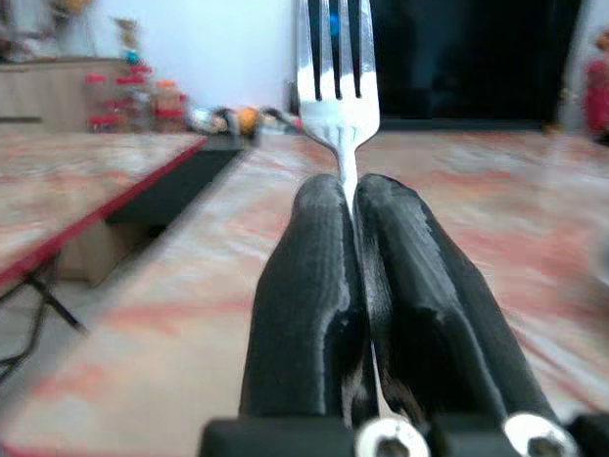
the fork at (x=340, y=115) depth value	116 mm
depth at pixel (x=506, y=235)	456 mm
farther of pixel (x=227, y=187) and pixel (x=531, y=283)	pixel (x=227, y=187)
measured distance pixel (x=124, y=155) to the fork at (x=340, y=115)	922 mm
